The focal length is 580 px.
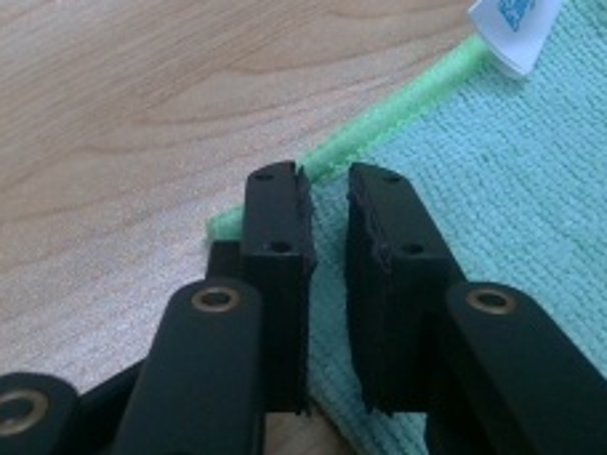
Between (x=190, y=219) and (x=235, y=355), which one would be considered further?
(x=190, y=219)

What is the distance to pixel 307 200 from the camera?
0.095 m

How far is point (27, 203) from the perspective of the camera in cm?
11.1

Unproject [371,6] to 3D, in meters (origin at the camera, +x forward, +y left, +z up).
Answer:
(0.141, -0.016, 0.054)

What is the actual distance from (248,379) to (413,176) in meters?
0.060

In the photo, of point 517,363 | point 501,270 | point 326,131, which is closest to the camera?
point 517,363

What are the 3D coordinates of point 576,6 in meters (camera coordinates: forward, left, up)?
(0.132, -0.062, 0.050)

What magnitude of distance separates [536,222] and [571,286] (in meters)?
0.013

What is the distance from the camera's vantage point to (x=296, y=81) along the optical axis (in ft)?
0.425

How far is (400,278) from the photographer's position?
0.076m

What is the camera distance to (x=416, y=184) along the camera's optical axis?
10.7 cm

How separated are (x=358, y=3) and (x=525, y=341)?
10.2 centimetres

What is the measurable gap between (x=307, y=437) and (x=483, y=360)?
0.149ft

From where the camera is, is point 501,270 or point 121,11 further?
point 121,11

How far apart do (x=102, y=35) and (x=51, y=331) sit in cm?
6.7

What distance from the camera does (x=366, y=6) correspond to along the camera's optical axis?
0.141m

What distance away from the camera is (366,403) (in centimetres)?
8.8

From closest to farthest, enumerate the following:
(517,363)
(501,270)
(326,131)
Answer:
(517,363) → (501,270) → (326,131)

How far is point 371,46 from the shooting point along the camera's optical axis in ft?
0.447

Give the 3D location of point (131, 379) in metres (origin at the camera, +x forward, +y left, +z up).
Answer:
(0.071, 0.021, -0.019)

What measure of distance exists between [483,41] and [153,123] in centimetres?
6.8

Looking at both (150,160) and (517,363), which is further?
(150,160)

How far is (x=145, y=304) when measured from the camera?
107 mm
